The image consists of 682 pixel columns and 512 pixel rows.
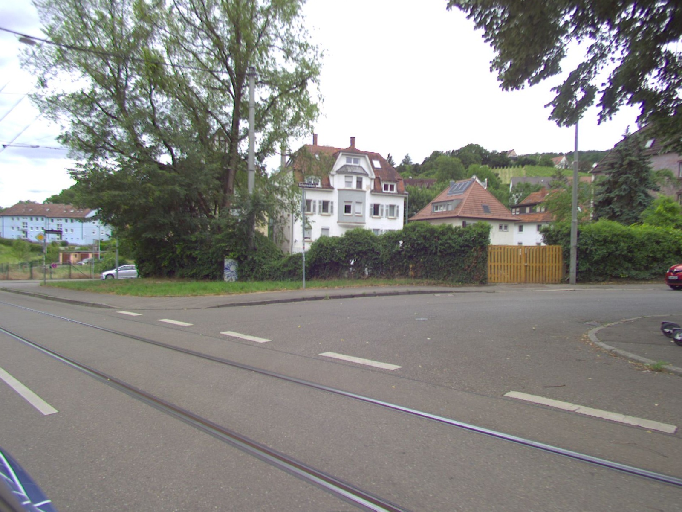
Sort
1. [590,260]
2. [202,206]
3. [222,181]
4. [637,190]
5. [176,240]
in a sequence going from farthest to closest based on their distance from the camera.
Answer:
[637,190], [222,181], [202,206], [176,240], [590,260]

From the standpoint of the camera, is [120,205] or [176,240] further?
[176,240]

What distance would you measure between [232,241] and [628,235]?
731 inches

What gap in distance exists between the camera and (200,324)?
9.89m

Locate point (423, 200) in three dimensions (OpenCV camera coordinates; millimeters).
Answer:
(13619, -8970, 70413)

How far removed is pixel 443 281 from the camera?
19.7 metres

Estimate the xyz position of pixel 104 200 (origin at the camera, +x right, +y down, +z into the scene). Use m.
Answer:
(-11.70, -2.65, 21.14)

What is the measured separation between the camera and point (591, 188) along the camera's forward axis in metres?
40.5

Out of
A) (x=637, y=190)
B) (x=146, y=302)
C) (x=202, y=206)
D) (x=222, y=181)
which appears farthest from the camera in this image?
(x=637, y=190)

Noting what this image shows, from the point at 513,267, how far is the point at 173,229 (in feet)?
57.3

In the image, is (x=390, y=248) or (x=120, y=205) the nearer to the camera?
(x=390, y=248)

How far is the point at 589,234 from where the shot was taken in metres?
19.0

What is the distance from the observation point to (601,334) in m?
8.17

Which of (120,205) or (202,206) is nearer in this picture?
(120,205)

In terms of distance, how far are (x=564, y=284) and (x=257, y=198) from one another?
14.3 metres

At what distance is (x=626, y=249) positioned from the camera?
18.9m

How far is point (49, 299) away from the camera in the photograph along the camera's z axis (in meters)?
17.5

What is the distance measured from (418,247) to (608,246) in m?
8.40

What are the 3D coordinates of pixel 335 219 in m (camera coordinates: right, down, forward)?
(-0.61, -4.13, 50.03)

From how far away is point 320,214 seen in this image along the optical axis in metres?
49.3

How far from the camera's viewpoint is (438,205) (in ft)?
203

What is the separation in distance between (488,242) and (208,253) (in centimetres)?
1403

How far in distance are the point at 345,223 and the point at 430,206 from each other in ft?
69.1
